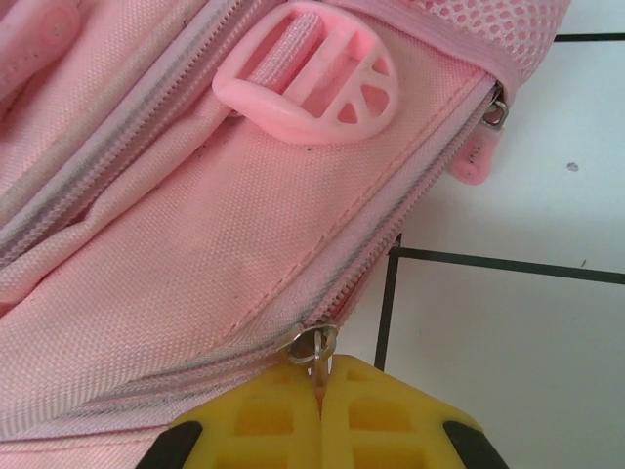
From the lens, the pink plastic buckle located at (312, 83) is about 7.6 cm away.
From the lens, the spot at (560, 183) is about 14.7 cm away.
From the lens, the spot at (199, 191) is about 7.6 cm away.
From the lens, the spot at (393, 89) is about 7.9 cm away.
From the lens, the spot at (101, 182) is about 7.3 cm away.
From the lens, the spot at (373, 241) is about 8.4 cm away.
